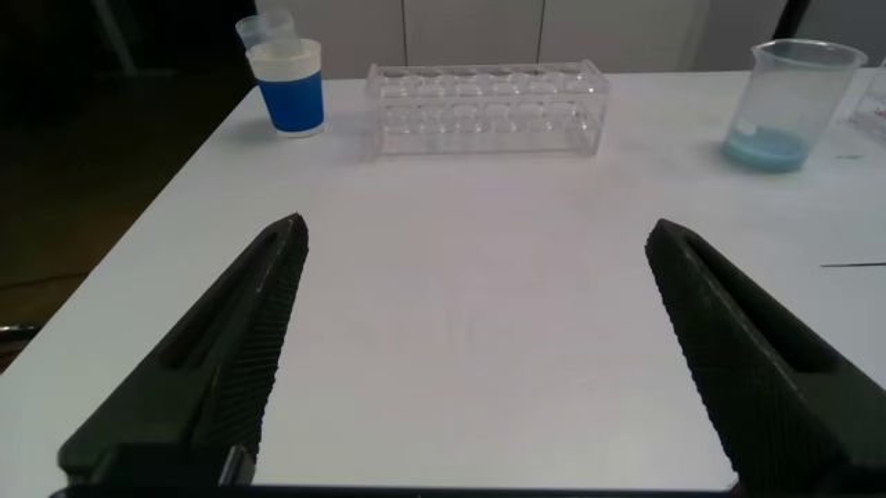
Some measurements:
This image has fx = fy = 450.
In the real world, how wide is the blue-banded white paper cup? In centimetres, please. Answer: 6.2 centimetres
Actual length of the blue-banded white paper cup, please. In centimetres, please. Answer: 8.7 centimetres
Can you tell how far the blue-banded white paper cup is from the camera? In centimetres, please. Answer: 45.9 centimetres
